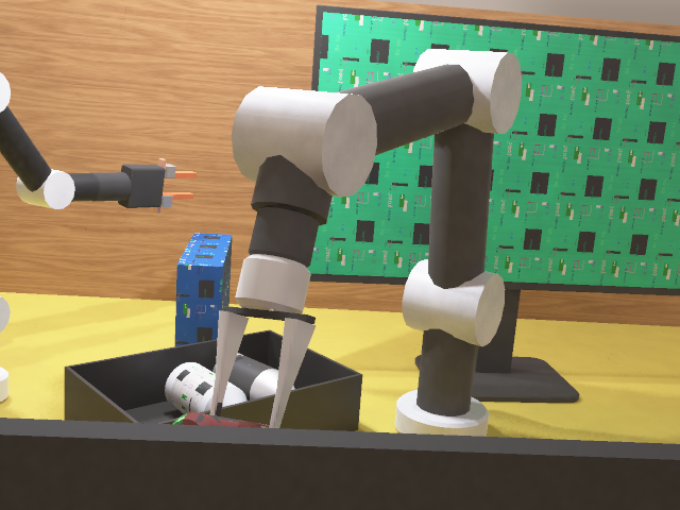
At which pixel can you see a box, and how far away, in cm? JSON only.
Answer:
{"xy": [202, 287], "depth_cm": 109.2}

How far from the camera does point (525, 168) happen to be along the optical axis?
1.14 meters

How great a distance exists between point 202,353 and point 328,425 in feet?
0.69

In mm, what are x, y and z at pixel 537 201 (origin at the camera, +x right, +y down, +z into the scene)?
(287, -78, 1154)

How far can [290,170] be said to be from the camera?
674mm

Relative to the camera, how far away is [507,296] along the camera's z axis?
1.19m

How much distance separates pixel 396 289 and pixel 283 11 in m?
0.56

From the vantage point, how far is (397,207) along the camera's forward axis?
113.1 cm

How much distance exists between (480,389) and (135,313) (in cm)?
63.2

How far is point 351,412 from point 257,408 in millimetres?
149

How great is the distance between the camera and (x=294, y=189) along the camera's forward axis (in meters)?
0.67

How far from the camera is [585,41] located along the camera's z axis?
3.645 feet

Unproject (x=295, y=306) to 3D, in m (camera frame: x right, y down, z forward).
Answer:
(-0.037, 0.043, 0.667)

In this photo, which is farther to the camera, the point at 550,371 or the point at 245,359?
the point at 550,371

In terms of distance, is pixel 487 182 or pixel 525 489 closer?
pixel 525 489

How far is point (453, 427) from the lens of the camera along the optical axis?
959 millimetres

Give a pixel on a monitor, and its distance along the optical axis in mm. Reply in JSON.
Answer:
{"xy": [548, 173], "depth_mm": 1147}

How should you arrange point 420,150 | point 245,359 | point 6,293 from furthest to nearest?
point 6,293 > point 420,150 > point 245,359

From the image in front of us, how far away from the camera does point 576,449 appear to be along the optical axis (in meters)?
0.43
